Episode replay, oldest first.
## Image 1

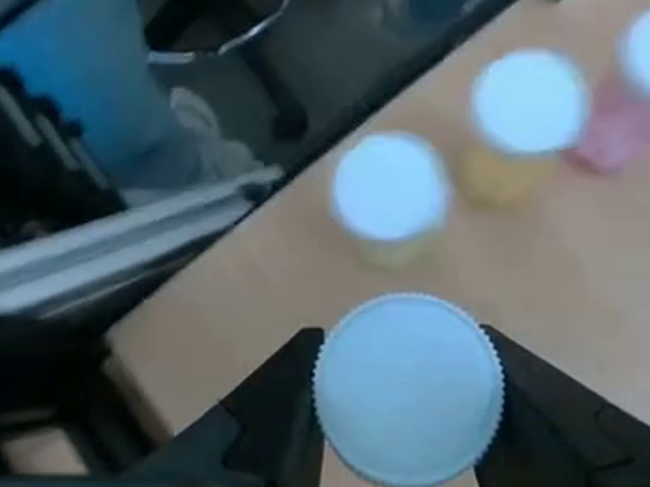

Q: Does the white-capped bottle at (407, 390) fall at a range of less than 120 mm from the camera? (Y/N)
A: Y
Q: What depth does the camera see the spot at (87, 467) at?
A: about 218 mm
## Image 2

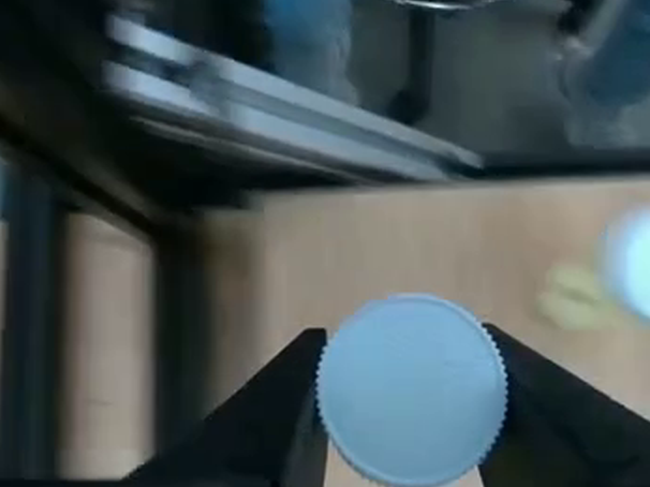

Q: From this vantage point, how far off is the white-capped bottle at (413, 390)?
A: about 82 mm
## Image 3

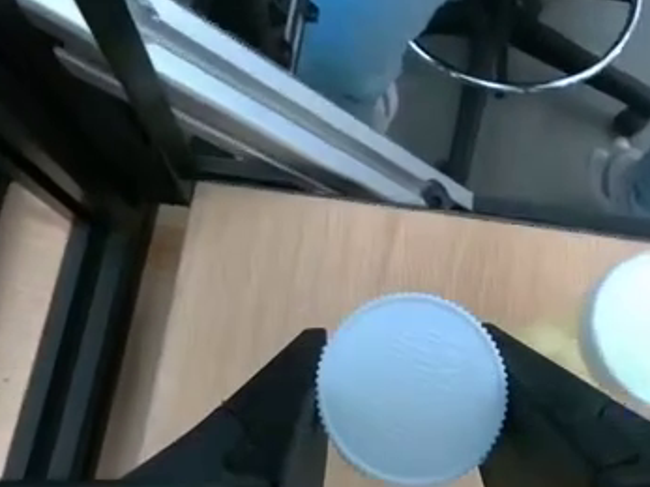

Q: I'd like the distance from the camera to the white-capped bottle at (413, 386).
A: about 84 mm
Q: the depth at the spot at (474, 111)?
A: about 910 mm
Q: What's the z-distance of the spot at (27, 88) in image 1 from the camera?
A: about 398 mm
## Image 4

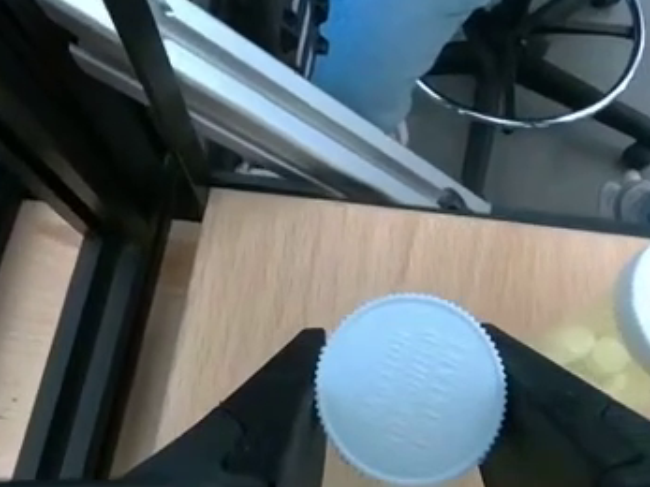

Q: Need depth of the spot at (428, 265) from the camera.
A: about 156 mm
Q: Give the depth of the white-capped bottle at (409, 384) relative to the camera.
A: about 84 mm
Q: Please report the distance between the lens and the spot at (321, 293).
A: about 153 mm
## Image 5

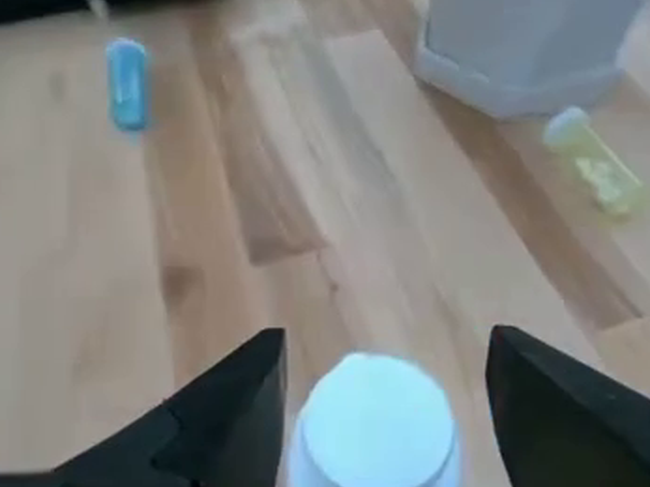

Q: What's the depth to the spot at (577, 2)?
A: about 304 mm
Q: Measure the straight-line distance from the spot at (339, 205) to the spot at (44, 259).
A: about 154 mm
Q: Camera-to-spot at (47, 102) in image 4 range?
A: about 128 mm
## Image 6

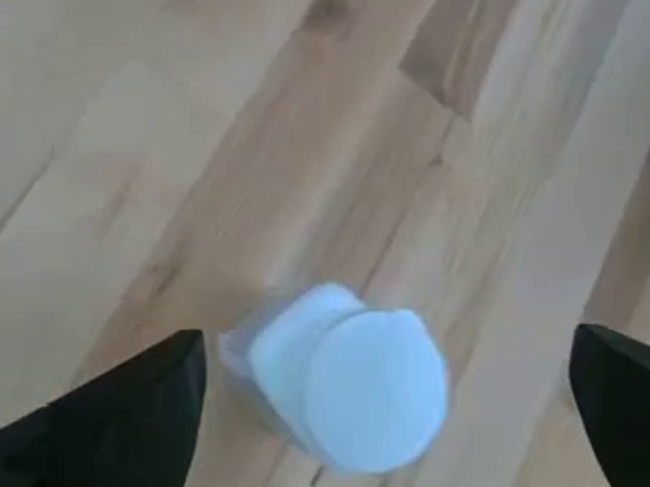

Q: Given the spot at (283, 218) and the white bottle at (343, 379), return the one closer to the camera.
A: the white bottle at (343, 379)
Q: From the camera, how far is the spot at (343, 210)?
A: about 239 mm
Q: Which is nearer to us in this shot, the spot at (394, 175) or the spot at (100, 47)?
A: the spot at (100, 47)
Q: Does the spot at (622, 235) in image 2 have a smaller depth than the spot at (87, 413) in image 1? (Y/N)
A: Y
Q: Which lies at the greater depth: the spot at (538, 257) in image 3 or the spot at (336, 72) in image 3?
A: the spot at (336, 72) in image 3
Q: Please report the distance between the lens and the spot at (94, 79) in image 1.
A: about 451 mm
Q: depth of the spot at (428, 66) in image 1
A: about 217 mm
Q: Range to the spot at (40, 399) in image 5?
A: about 257 mm
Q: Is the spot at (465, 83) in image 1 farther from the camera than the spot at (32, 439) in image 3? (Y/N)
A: Y
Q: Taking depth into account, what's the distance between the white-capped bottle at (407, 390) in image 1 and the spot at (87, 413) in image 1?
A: about 177 mm
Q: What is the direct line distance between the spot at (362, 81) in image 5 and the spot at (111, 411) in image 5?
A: about 253 mm
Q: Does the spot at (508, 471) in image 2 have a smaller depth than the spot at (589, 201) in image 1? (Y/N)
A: Y
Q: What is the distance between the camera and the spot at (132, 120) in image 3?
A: about 156 mm
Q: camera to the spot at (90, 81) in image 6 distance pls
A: about 212 mm
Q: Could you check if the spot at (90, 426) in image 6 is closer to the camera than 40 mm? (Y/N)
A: N
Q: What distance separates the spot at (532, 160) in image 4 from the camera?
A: about 930 mm
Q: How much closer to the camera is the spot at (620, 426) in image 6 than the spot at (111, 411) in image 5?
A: 164 mm
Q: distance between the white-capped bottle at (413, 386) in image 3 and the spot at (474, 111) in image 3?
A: about 880 mm
